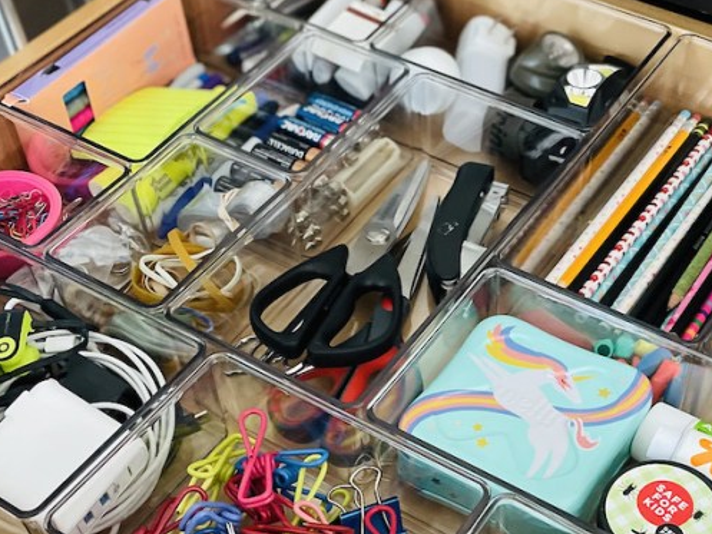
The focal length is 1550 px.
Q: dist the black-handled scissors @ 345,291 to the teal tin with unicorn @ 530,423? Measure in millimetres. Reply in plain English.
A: Approximately 110 mm.
